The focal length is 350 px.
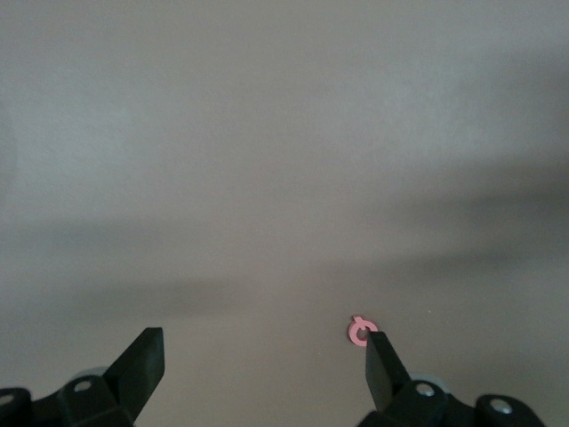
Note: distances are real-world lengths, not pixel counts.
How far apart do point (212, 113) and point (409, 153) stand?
0.218 m

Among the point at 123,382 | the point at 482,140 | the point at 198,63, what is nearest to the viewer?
the point at 123,382

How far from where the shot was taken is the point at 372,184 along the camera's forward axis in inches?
15.03

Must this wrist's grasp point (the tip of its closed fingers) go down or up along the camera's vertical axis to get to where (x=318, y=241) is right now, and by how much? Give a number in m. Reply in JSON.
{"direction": "up", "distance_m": 0.035}

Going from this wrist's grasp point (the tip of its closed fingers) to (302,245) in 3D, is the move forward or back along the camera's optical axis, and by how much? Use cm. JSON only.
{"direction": "forward", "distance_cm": 22.5}

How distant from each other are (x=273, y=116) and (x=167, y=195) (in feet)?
0.468

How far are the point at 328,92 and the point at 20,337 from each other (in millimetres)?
444

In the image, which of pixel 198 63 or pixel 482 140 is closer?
pixel 198 63

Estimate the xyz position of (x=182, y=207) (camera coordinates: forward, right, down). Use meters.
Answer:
(0.378, -0.115, -0.010)

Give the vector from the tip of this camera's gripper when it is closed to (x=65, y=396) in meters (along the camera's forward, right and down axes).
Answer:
(-0.065, -0.054, -0.010)

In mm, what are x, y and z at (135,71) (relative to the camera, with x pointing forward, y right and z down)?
(355, -158, -151)

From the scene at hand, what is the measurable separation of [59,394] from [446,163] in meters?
0.389

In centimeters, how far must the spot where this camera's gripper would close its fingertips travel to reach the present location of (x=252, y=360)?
26.8

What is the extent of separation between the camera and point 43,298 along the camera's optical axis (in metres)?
0.388

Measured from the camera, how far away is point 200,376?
40.8cm

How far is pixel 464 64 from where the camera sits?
1.202 ft

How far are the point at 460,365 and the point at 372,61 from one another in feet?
1.216

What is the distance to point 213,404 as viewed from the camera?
1.359ft

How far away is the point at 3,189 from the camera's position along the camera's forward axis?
368 millimetres

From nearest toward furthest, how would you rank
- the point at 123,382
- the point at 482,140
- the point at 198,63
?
1. the point at 123,382
2. the point at 198,63
3. the point at 482,140

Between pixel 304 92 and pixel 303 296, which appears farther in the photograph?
pixel 303 296

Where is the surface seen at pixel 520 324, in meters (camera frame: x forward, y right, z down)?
(0.414, 0.283, 0.130)

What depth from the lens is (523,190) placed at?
390 mm

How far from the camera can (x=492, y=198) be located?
15.34 inches

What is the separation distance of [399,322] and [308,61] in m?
0.312

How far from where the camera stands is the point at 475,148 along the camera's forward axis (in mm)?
380
